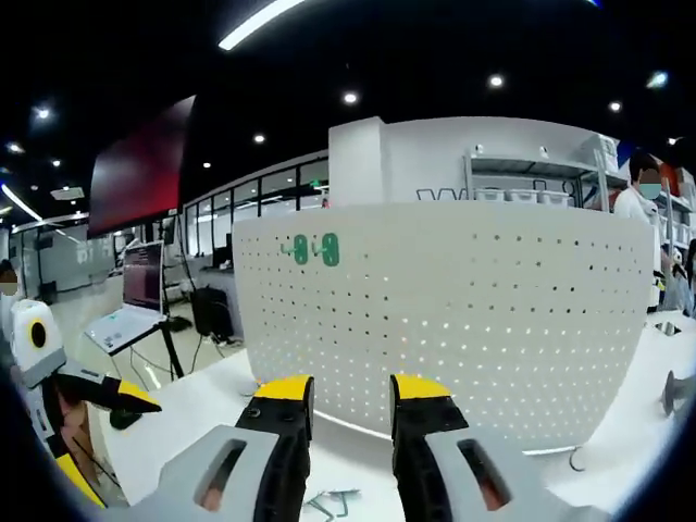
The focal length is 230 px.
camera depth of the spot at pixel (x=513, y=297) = 0.7 feet
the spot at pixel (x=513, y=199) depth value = 5.2 feet
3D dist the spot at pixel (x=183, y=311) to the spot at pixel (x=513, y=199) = 15.4 feet
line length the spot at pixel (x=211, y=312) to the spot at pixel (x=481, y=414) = 8.6 feet
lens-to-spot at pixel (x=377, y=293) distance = 0.9 feet
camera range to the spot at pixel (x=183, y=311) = 10.0 feet
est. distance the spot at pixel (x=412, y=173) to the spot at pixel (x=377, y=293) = 8.6 feet
